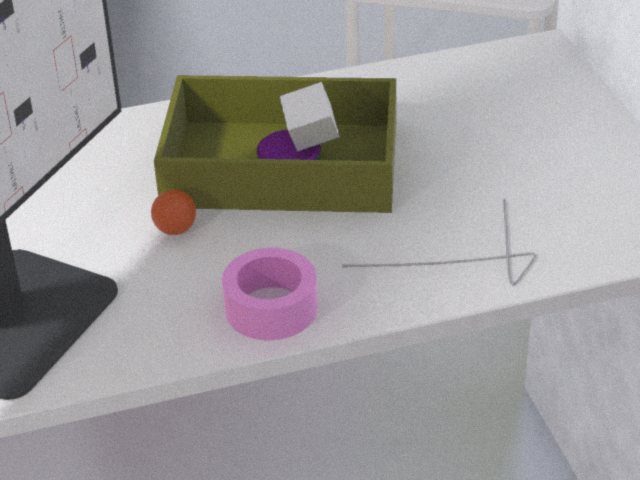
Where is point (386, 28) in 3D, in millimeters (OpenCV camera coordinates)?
(159, -506, 3385)

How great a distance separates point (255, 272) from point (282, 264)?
3.4cm

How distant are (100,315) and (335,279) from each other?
0.930 feet

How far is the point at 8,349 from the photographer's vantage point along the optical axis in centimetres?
161.4

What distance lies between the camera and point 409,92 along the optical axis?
2021 millimetres

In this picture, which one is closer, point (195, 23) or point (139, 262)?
point (139, 262)

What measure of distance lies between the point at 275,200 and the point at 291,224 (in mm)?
39

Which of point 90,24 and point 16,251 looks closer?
point 90,24

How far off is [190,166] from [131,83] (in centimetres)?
176.5

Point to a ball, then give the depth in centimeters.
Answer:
(173, 212), 174.5 centimeters

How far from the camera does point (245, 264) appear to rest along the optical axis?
166.0 centimetres

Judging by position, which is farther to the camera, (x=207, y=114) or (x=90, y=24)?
(x=207, y=114)

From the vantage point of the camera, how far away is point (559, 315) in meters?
2.393

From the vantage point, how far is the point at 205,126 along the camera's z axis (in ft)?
6.443

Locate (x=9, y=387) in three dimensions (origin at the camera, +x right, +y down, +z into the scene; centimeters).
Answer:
(-34.4, 16.3, 156.6)

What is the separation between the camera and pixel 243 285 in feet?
5.491

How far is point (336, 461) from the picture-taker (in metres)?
2.514

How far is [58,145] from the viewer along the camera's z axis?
1638 mm
